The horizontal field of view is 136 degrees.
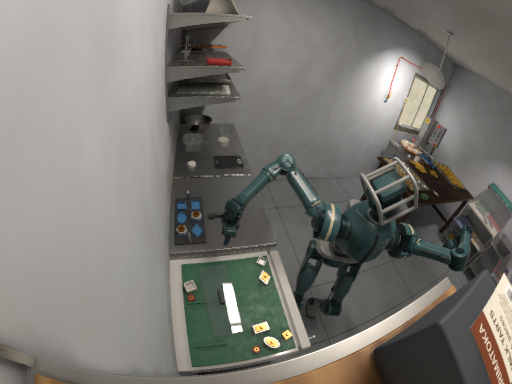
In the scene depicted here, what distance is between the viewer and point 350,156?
3.08 m

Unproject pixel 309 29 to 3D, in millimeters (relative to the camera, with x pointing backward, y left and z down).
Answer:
(-1719, -548, -1666)

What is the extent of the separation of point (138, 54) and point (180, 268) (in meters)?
0.92

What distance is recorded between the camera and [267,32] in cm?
168.7

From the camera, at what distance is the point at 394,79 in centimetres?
227.1

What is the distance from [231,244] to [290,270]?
1102 mm

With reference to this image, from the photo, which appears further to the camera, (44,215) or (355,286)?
(355,286)

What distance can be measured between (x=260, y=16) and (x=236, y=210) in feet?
6.16

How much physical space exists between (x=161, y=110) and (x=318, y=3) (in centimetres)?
194.4

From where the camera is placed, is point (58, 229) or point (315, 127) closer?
point (58, 229)

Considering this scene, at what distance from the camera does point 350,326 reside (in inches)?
61.42

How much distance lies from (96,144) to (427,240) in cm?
370.3

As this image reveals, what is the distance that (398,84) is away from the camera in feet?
7.66

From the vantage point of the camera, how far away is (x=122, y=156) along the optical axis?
1.409 ft

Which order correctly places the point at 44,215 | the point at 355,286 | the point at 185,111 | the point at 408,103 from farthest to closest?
the point at 408,103, the point at 185,111, the point at 355,286, the point at 44,215

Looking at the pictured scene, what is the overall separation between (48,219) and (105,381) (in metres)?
0.18

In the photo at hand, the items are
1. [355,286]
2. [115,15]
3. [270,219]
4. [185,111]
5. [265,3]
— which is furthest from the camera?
[270,219]

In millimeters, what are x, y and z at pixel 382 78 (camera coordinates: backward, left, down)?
(-2241, -1684, -1511)

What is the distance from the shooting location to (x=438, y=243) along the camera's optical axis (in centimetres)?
245.3

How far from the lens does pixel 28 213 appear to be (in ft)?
0.40

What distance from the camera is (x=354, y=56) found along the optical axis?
6.534 feet

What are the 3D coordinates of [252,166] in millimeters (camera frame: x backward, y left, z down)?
(-2788, 46, -332)

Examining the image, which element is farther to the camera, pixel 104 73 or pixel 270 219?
pixel 270 219
